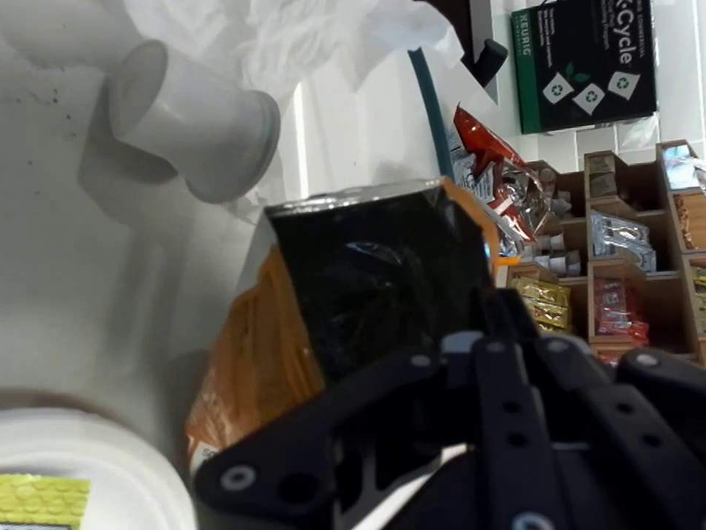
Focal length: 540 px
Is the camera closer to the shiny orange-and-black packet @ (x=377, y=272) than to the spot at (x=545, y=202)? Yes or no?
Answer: yes
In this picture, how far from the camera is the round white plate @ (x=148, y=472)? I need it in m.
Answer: 0.183 meters
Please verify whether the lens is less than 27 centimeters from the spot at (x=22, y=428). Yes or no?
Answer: yes
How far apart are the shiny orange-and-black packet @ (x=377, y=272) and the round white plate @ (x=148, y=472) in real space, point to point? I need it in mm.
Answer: 101 millimeters
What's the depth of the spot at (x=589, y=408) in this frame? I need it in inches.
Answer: 3.7 inches
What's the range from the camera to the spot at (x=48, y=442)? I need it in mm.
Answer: 154 millimeters
